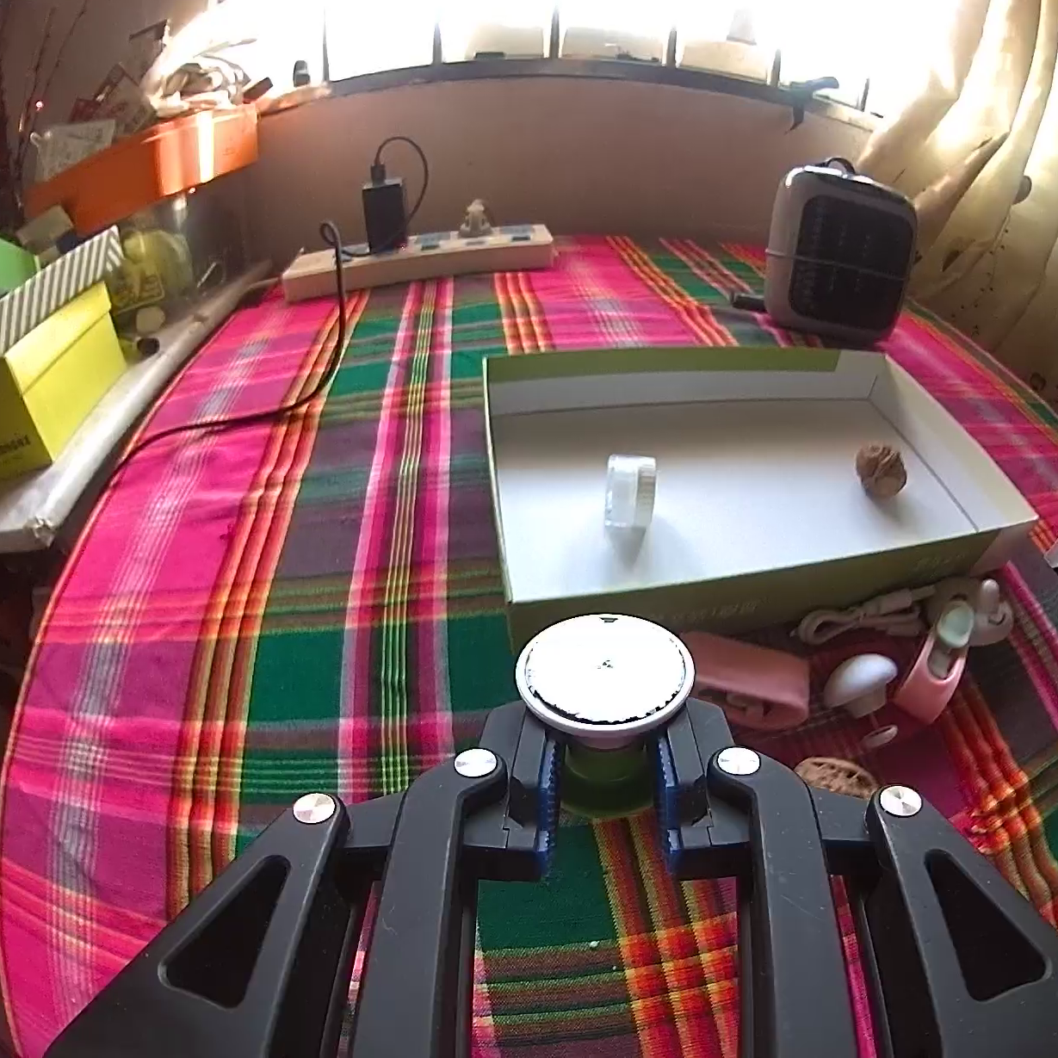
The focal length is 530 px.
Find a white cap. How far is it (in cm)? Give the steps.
Position in the image: (630, 490)
Endpoints: (628, 528), (632, 455)
Size in pixels = sqrt((632 - 628)**2 + (528 - 455)**2) = 73 px
Real size ~ 2.8 cm
Depth = focal length * real size / size in pixels = 530 * 2.8 / 73 = 20.3 cm
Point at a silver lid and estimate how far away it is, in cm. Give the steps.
Position in the image: (605, 669)
Endpoints: (516, 681), (694, 681)
Size in pixels = 694 - 516 = 178 px
Real size ~ 3.3 cm
Depth = focal length * real size / size in pixels = 530 * 3.3 / 178 = 9.8 cm
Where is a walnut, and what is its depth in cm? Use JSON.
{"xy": [879, 472], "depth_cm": 22.4}
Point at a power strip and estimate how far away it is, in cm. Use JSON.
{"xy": [423, 260], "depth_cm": 40.7}
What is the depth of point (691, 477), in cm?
23.9
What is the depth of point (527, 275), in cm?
41.6
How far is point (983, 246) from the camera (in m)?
0.505
